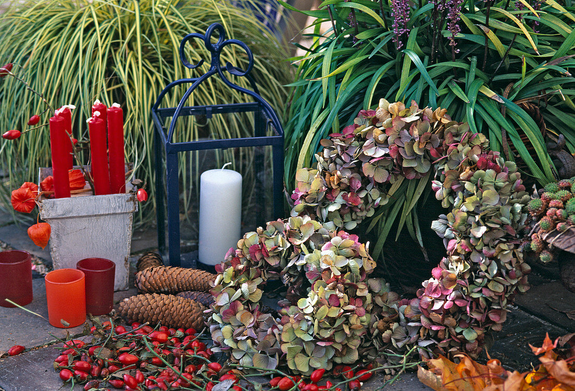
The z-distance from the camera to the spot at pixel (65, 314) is 1.2 m.
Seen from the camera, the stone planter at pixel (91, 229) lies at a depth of 1.3 m.
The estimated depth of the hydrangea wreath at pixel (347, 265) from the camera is 1.1 m.
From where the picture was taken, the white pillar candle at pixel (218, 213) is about 1.3 m away.
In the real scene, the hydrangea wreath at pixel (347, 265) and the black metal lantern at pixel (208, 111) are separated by 0.4 m, point to point.
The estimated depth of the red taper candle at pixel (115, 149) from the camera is 1.3 m.
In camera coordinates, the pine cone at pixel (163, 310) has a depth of 1.2 m.
